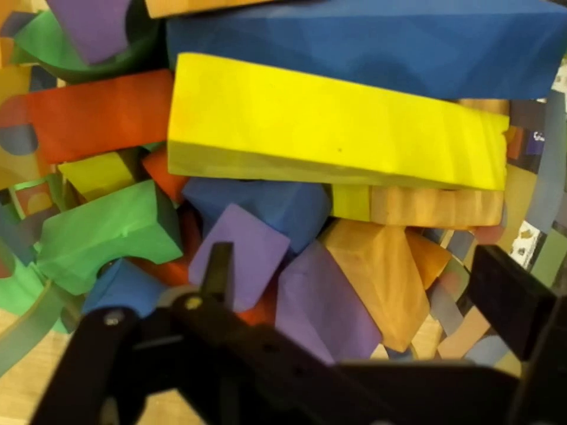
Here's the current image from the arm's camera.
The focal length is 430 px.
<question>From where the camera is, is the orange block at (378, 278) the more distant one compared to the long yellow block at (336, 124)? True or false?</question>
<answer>true</answer>
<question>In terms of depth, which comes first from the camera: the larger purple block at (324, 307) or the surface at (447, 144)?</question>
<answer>the surface at (447, 144)</answer>
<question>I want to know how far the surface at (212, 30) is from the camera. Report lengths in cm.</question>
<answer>19.7 cm</answer>
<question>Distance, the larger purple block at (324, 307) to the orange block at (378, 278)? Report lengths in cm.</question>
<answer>3.4 cm</answer>
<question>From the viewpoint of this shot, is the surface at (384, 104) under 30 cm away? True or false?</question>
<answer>true</answer>
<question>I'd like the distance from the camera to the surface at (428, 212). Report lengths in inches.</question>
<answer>9.1 in</answer>
